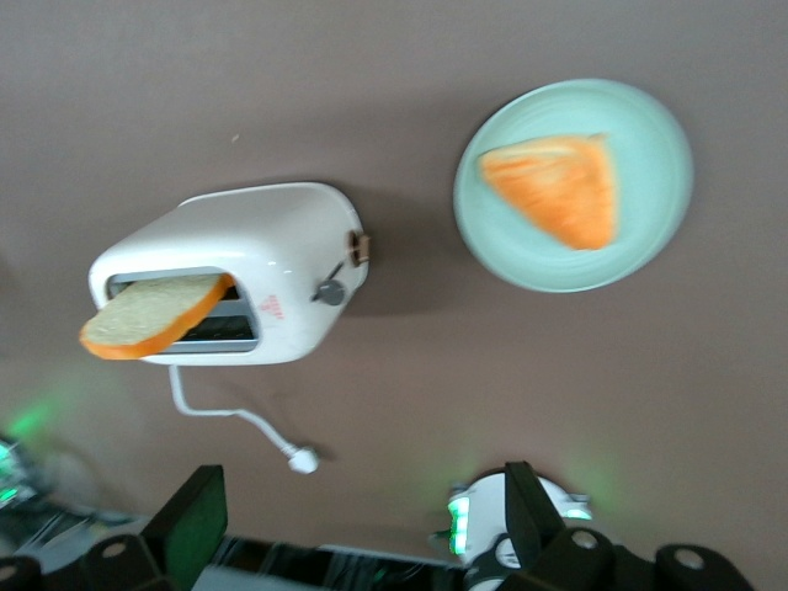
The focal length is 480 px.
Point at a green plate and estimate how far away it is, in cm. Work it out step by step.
Location: (653, 156)
Endpoints: (456, 185), (691, 185)
Apparent size = 691 - 456 = 235 px
Real size ~ 21.4 cm
Depth = focal length * real size / apparent size = 480 * 21.4 / 235 = 43.7 cm
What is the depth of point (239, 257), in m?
0.383
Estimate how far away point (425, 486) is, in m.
0.713
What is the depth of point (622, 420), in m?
0.573
